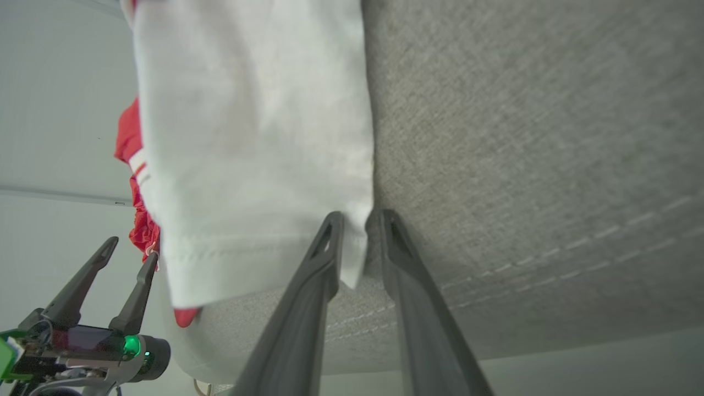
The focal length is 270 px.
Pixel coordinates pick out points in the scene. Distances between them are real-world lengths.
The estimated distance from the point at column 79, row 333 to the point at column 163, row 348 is 8.8 centimetres.
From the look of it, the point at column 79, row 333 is 21.5 centimetres from the camera.
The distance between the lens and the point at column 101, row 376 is 22.3 centimetres.
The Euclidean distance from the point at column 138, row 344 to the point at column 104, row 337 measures 3.5 centimetres.
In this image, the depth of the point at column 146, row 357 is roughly 26.3 centimetres.
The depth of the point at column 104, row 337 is 23.5 centimetres.
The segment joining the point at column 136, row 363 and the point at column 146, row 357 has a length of 1.1 centimetres.
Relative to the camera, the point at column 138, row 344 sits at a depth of 26.2 centimetres.
